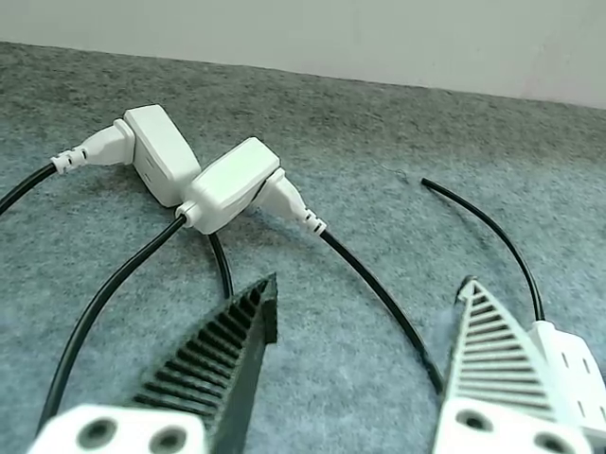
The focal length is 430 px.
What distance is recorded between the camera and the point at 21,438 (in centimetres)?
13.9

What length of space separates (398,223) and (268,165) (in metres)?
0.097

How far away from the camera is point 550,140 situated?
400 millimetres

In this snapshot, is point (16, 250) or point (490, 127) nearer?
point (16, 250)

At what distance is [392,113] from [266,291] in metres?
0.275

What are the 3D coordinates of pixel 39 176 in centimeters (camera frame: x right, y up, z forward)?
(-11.8, 2.3, 19.2)

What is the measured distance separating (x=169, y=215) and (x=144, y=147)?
0.036 m

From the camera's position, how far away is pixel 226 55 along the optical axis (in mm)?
337

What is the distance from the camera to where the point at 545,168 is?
0.360 meters

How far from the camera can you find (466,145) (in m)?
0.353

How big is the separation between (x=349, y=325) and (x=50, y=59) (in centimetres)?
26.1

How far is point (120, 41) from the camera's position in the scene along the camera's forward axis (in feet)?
1.013

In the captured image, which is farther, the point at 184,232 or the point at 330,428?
the point at 184,232

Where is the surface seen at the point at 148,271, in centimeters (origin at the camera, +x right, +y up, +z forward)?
(-7.0, -2.0, 19.4)

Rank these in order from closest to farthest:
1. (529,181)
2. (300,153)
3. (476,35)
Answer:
(300,153) → (529,181) → (476,35)

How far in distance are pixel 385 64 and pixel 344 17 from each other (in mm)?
63

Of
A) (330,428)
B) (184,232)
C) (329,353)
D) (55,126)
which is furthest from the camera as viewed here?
(55,126)

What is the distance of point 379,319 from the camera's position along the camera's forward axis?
8.22 inches

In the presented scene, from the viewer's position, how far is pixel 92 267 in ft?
0.620

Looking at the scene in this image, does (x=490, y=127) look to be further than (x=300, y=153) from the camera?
Yes

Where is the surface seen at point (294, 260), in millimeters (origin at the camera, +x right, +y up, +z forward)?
(-4, -17, 220)

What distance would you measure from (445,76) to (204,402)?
0.402 m

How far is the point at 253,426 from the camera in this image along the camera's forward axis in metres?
0.161
